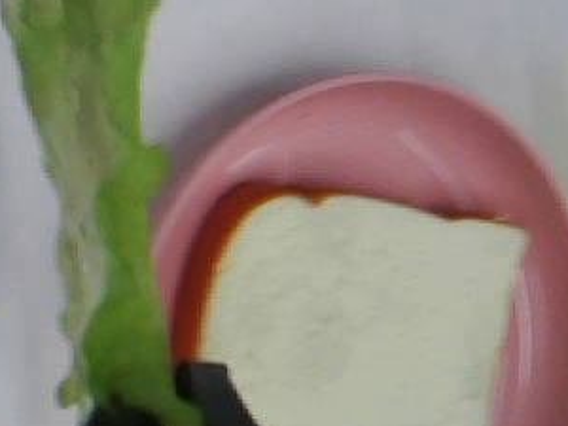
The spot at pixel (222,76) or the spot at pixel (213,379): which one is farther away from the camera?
The spot at pixel (222,76).
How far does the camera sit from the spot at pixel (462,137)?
Approx. 35.9 cm.
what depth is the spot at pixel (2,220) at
Approx. 28.1 cm.
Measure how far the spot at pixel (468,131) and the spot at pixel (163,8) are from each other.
Approx. 12.3 cm.
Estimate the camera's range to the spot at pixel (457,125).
Approx. 35.5 cm.
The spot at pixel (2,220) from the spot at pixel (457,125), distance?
Approx. 17.0 cm.
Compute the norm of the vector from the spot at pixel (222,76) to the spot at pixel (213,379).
Approx. 22.5 cm.
